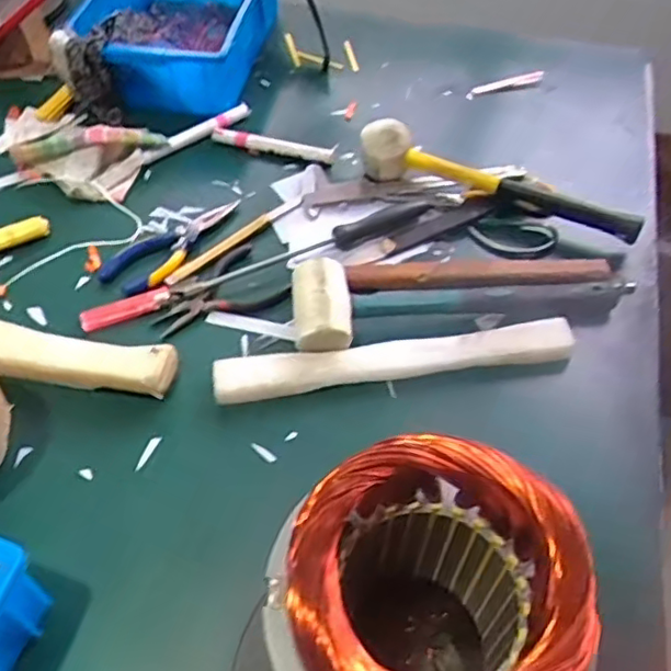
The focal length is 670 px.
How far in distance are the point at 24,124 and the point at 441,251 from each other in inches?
19.66

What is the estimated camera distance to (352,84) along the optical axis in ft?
2.912

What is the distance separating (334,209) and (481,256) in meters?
0.158

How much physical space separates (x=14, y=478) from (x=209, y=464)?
145 millimetres

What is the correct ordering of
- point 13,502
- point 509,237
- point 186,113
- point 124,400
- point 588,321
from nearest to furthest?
point 13,502 < point 124,400 < point 588,321 < point 509,237 < point 186,113

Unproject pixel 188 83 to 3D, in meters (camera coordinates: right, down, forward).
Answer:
(-0.169, -0.288, 0.765)

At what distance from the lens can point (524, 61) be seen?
0.931 m

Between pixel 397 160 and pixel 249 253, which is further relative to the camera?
pixel 397 160

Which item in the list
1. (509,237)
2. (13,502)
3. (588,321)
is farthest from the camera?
(509,237)

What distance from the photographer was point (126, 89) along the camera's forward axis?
2.533 ft

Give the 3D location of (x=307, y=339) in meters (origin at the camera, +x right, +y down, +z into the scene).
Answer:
(-0.023, 0.003, 0.549)

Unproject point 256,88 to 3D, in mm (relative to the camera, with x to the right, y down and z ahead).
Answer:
(-105, -327, 884)

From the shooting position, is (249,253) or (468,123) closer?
(249,253)

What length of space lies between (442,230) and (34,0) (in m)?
0.542

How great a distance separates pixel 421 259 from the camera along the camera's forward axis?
0.657 m

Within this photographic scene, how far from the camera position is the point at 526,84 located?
88.5 centimetres

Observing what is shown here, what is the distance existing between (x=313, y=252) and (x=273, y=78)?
344 millimetres

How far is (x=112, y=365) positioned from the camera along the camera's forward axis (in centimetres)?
53.0

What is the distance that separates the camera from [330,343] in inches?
21.95

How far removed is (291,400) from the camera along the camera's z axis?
549 millimetres

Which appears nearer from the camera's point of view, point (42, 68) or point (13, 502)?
point (13, 502)

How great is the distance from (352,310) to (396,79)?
462mm

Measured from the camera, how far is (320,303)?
552 millimetres
